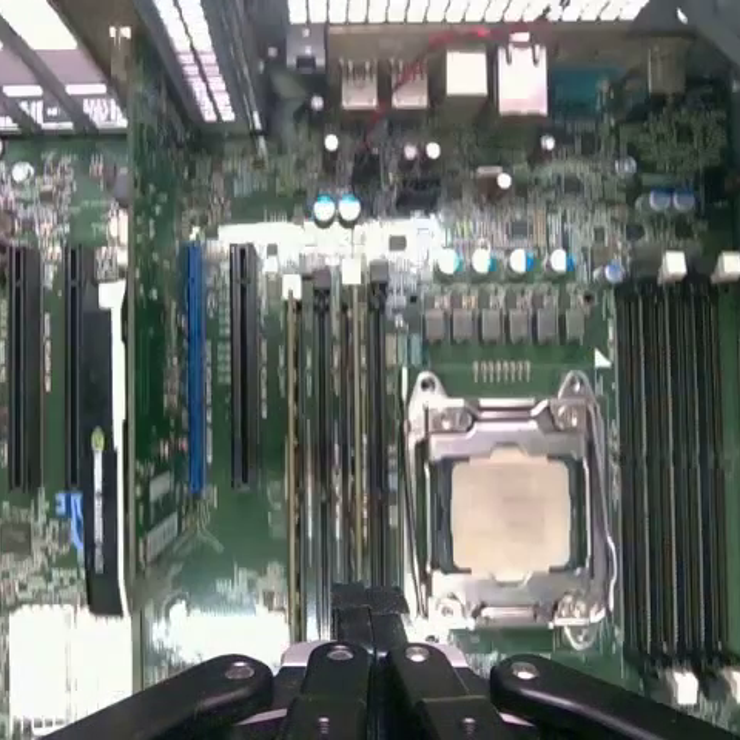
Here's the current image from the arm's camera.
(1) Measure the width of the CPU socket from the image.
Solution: 0.074 meters
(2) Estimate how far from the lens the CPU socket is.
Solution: 0.220 meters
